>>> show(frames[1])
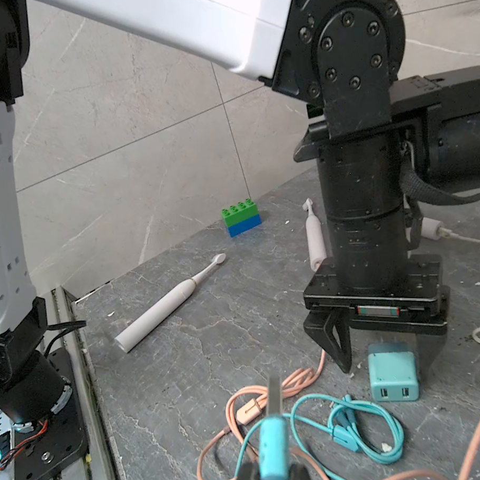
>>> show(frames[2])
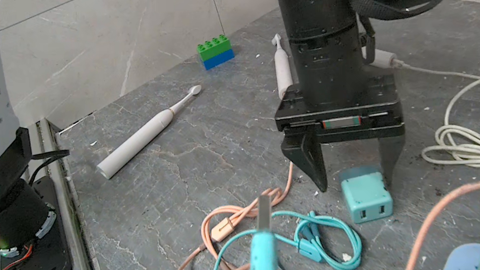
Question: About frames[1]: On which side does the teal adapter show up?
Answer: Right.

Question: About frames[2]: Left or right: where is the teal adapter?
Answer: Right.

